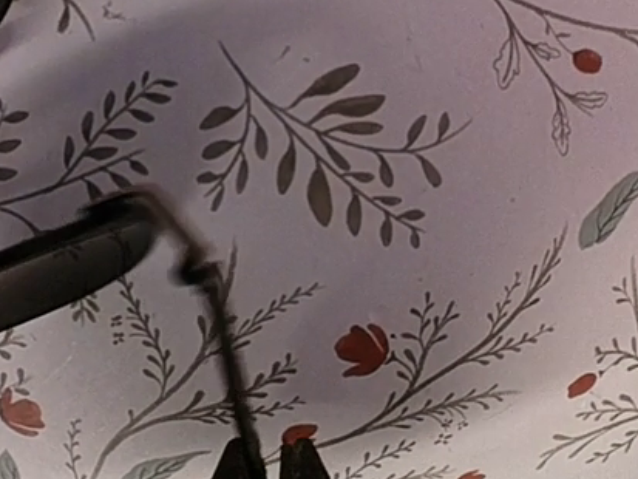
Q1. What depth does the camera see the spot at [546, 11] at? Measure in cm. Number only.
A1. 9.9

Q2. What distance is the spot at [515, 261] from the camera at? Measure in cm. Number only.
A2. 11.0

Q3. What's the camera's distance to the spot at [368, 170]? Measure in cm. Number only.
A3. 10.2

